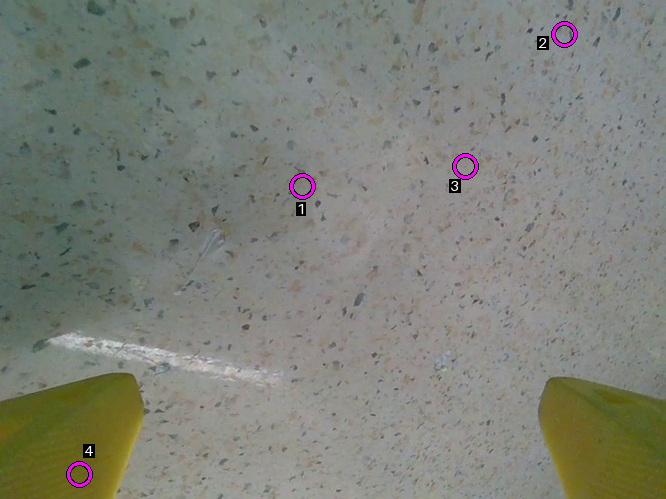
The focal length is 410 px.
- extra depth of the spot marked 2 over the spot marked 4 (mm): 67
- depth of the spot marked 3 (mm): 144
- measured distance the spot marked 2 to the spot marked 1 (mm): 109
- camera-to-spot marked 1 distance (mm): 119
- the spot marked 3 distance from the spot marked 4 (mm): 137
